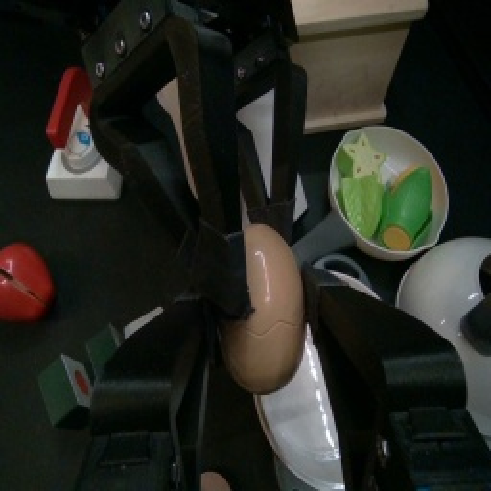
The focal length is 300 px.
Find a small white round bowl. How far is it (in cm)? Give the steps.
Position in the image: (403, 150)
Endpoints: (328, 193), (447, 193)
Size in pixels = 447 - 328 = 119 px
Physical size ≈ 11.4 cm
Depth = focal length × physical size / size in pixels = 300 × 11.4 / 119 = 28.7 cm
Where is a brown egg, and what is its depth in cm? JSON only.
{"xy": [263, 351], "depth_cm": 11.0}
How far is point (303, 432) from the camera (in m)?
0.242
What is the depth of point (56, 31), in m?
0.458
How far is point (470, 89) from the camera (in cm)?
37.9
